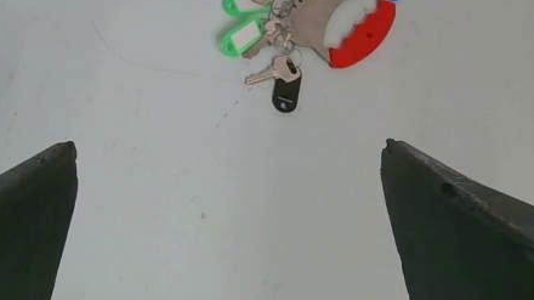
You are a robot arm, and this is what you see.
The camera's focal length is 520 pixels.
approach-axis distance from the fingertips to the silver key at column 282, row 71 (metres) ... 0.224
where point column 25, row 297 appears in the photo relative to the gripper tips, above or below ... below
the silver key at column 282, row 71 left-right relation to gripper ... right
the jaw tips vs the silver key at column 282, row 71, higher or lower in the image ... lower
